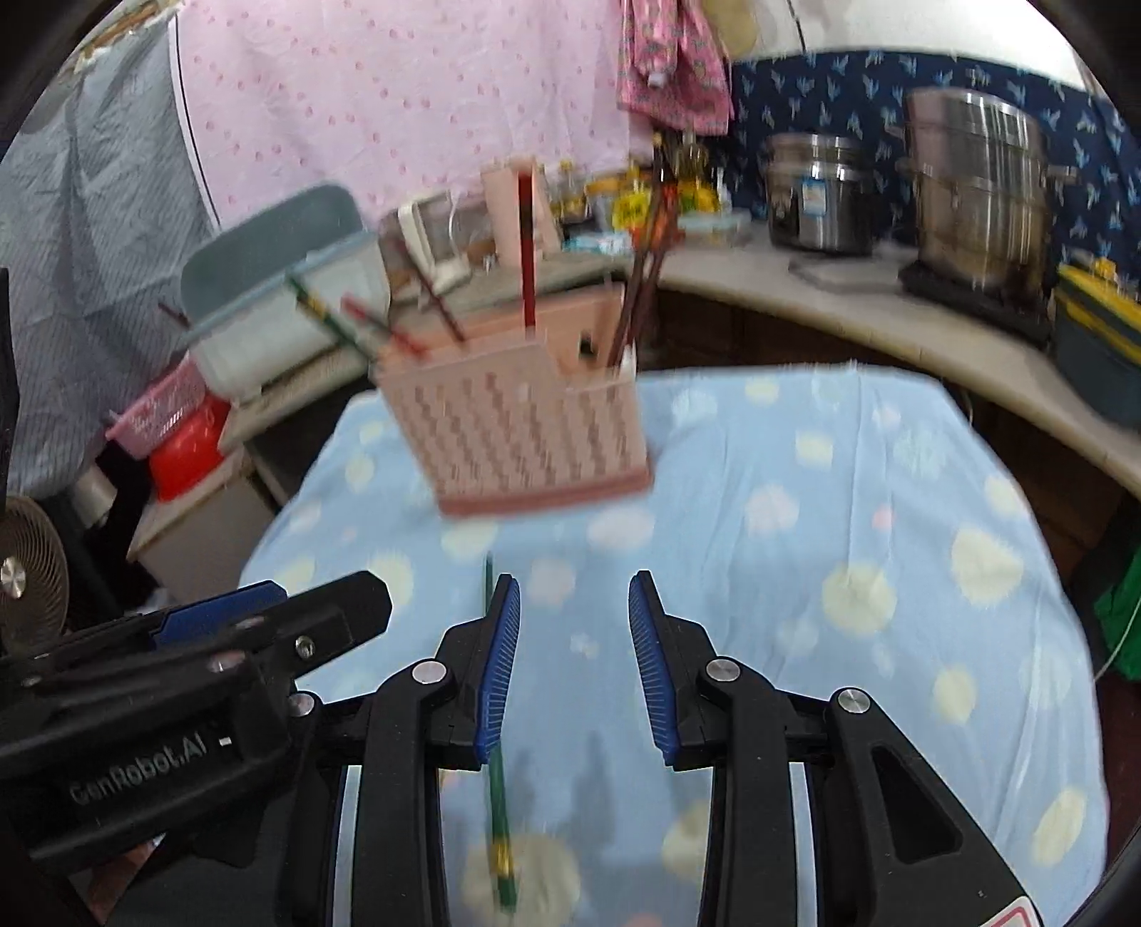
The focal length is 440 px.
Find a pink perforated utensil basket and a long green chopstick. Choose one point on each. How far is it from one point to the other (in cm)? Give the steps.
Pink perforated utensil basket: pixel (517, 420), depth ≈ 30.0 cm
Long green chopstick: pixel (500, 831), depth ≈ 16.8 cm
Offset across the image ≈ 21.7 cm
Depth offset = 30.0 − 16.8 = 13.2 cm
Total distance = √(offset across the image² + depth offset²) = √(21.7² + 13.2²) = 25.4 cm
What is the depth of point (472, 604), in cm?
29.3
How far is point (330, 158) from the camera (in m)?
0.642
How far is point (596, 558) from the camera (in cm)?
30.0
